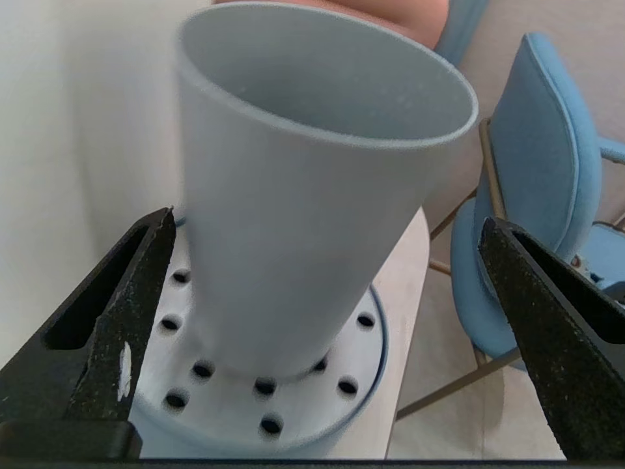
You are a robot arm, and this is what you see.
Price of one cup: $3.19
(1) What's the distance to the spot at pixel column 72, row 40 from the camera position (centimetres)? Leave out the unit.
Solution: 11.4
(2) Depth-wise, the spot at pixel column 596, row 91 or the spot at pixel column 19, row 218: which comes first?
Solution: spot at pixel column 19, row 218
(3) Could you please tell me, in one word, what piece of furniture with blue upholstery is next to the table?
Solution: Chair
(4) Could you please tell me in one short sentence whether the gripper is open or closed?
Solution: The gripper is open.
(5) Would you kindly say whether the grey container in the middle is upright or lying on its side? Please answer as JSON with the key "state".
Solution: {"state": "upright"}
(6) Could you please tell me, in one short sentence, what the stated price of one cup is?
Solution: The stated price of one cup is $3.19.
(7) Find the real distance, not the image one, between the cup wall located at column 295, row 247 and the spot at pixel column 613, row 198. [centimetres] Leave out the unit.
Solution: 126.5
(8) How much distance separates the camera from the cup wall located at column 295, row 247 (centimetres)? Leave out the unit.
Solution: 10.9
